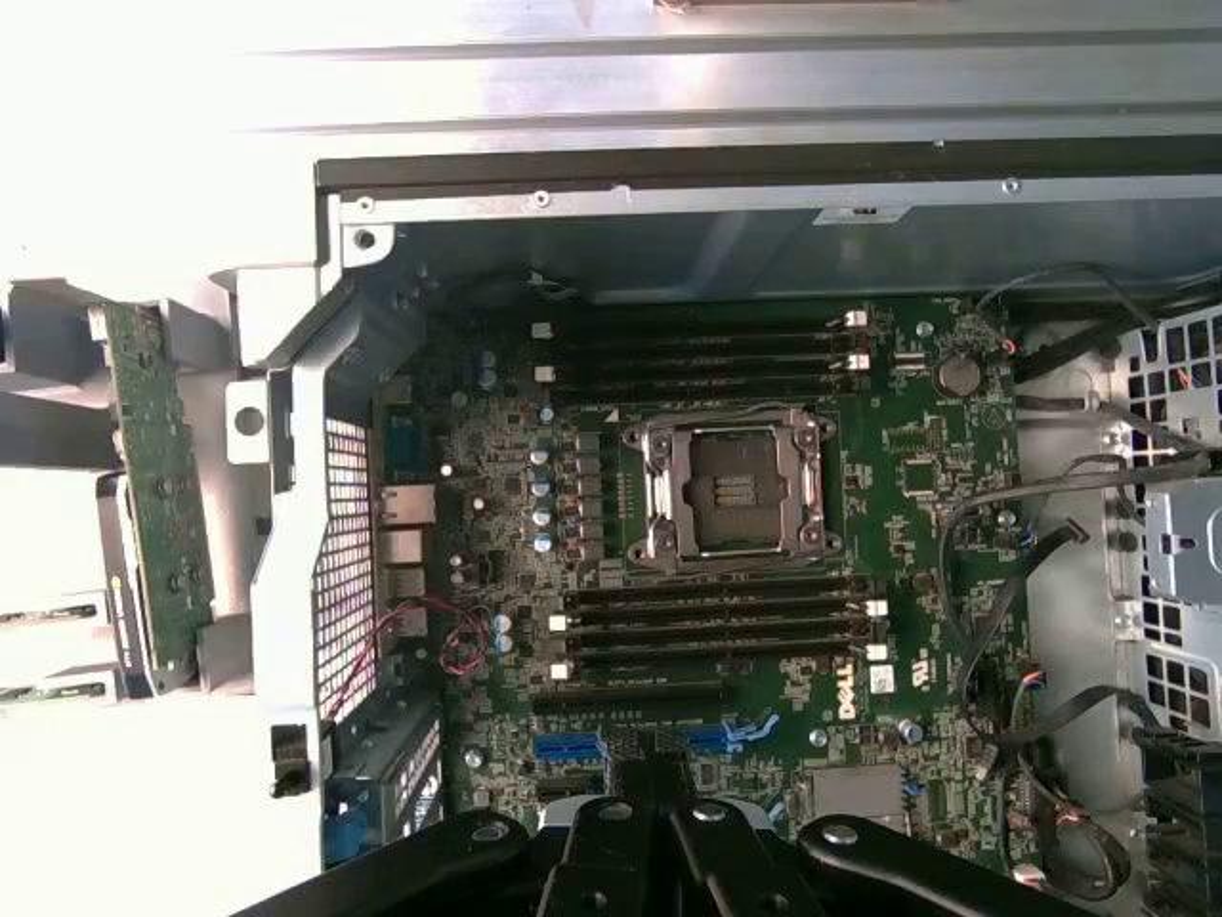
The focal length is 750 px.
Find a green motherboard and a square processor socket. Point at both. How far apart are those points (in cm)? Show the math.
Green motherboard: pixel (898, 480), depth ≈ 36.5 cm
Square processor socket: pixel (730, 488), depth ≈ 36.0 cm
Gap in the image plane ≈ 8.3 cm
Depth gap = 36.5 − 36.0 = 0.5 cm
Total distance = √(gap in the image plane² + depth gap²) = √(8.3² + 0.5²) = 8.3 cm
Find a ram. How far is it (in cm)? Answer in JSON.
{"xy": [48, 616], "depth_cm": 34.6}
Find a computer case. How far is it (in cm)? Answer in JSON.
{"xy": [764, 176], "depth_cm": 22.8}
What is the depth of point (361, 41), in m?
0.388
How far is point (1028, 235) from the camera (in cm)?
28.4
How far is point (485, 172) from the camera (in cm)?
21.6
